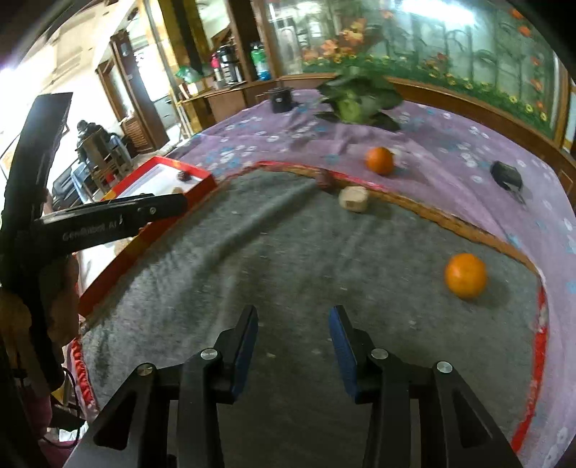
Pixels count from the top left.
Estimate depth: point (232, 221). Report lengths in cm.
Roughly 22.8 cm
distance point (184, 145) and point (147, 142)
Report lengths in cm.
Roughly 370.0 cm
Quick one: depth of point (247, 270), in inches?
Roughly 7.3 in
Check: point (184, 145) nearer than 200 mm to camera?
No
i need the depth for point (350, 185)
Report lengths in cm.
Roughly 22.3 cm
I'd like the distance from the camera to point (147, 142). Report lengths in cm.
Roughly 287.1 cm
